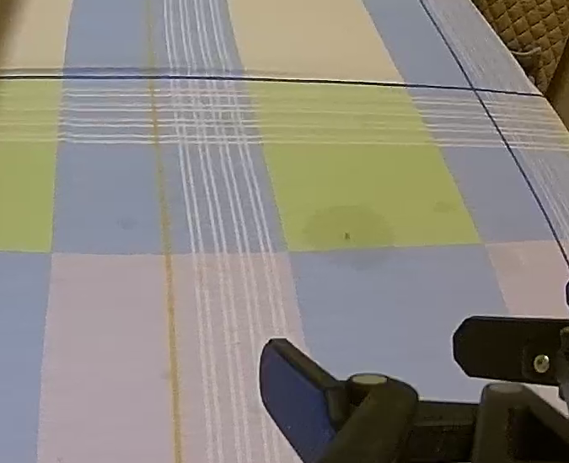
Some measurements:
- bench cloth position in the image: <219, 132>
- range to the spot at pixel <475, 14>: 66.2 cm.
